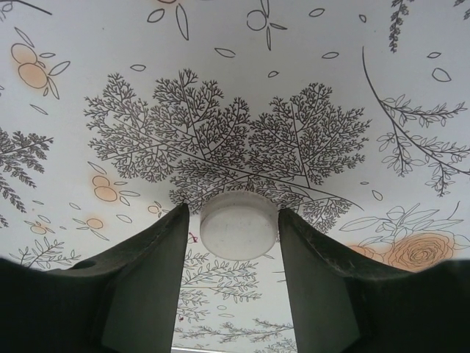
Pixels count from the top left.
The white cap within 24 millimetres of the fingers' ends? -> Yes
